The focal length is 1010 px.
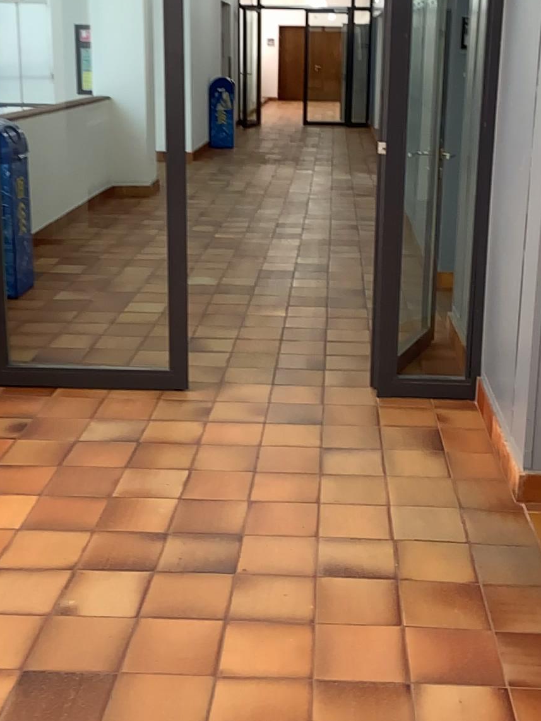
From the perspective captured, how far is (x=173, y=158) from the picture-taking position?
4.29 metres

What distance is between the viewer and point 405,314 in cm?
482

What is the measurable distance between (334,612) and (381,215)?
2137mm

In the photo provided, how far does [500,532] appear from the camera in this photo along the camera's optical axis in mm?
3406

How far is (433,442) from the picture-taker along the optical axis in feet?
13.6

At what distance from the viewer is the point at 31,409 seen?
14.6 ft

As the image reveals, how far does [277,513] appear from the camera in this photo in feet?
11.6

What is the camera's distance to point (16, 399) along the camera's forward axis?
4.55 m

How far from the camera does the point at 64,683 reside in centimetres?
262

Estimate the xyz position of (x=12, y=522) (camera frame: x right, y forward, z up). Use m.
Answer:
(-0.86, 3.45, -0.54)

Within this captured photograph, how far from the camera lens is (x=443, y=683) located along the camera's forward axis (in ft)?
8.62

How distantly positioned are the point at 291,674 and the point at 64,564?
2.89ft

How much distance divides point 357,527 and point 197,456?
0.83m

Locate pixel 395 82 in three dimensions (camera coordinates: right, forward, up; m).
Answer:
(0.56, 4.39, 1.24)

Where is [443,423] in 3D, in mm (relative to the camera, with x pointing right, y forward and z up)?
(745, 4354, -270)
